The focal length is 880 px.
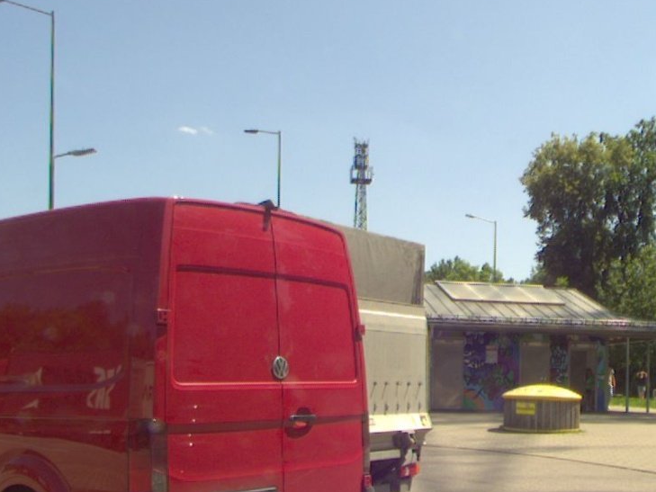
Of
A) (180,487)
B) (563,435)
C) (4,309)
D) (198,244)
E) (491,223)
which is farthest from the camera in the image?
(491,223)

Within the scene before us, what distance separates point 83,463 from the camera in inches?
204

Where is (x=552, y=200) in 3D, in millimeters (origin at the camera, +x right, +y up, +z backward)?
(15722, 3164, -61594)

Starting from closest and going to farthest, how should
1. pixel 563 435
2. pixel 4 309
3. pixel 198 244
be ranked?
pixel 198 244
pixel 4 309
pixel 563 435

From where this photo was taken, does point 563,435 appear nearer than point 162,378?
No

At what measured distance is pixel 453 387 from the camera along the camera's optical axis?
2858 centimetres

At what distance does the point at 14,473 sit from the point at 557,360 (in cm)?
2568

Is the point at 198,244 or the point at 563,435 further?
the point at 563,435

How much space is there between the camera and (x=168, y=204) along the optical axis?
5.20 meters

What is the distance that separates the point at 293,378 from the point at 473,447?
42.0 ft

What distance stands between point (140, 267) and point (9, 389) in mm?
1372

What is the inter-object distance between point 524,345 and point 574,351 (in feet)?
6.29

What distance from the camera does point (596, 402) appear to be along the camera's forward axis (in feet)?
95.7

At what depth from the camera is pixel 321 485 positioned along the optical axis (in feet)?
18.6

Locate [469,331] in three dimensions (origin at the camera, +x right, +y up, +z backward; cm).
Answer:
(444, -255, -2747)

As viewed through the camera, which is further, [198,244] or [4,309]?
[4,309]

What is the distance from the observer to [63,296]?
18.5ft

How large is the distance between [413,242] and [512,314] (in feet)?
65.1

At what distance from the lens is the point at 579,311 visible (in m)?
29.7

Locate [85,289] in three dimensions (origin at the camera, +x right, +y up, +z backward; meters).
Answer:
(-1.44, -0.26, -5.50)

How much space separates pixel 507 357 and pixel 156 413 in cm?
2527

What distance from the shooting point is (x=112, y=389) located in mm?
5159

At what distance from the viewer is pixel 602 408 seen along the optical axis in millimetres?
29154
